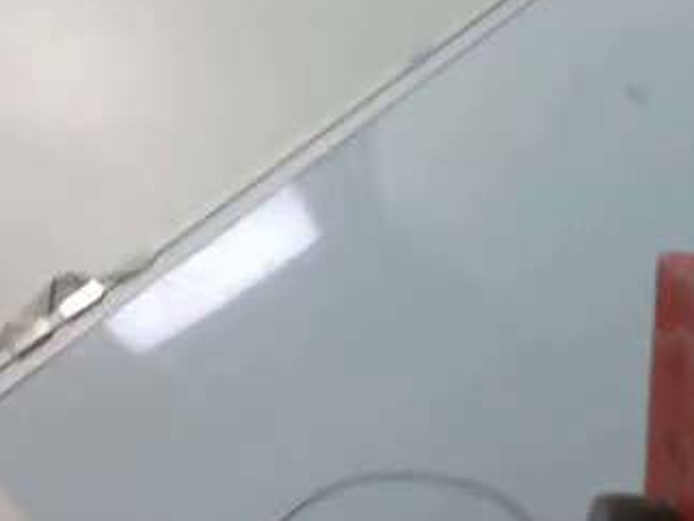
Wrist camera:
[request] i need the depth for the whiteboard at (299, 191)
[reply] About 61.3 cm.
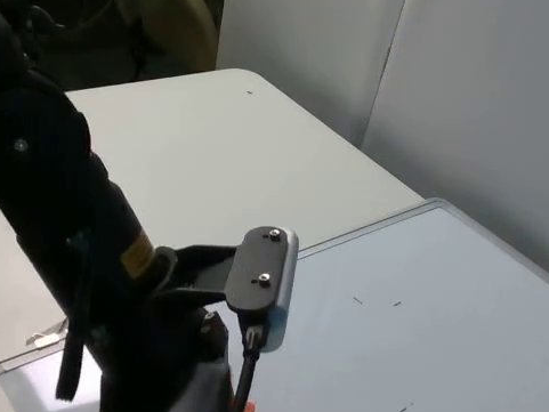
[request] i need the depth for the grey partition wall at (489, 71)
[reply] About 85.7 cm.
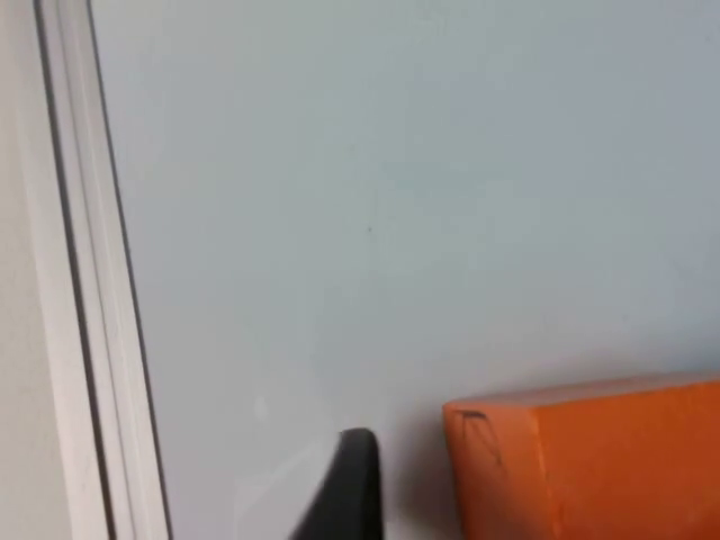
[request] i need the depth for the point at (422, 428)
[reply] About 15.2 cm.
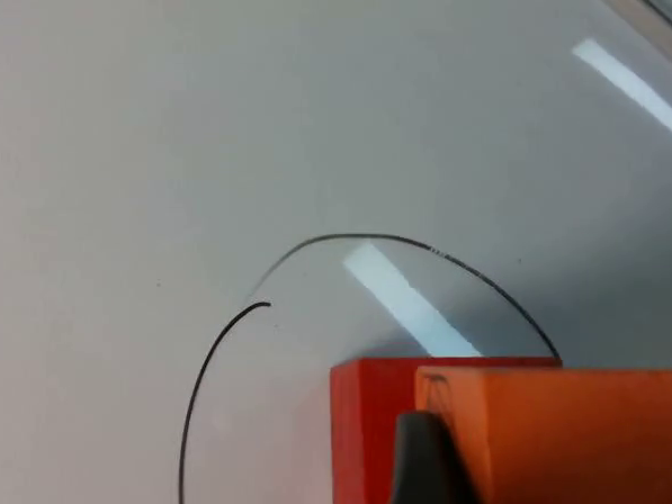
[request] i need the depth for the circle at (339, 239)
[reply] About 23.0 cm.
